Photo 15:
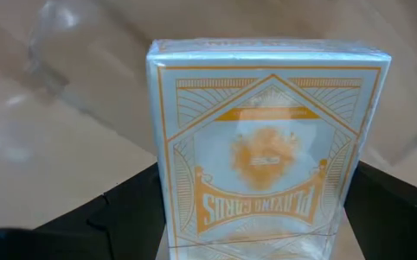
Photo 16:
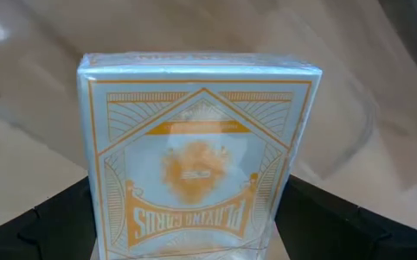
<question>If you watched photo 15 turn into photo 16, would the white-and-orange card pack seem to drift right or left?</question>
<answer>Left.</answer>
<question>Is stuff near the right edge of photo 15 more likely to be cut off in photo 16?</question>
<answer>No.</answer>
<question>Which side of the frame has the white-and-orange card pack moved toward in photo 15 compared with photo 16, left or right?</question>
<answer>Right.</answer>
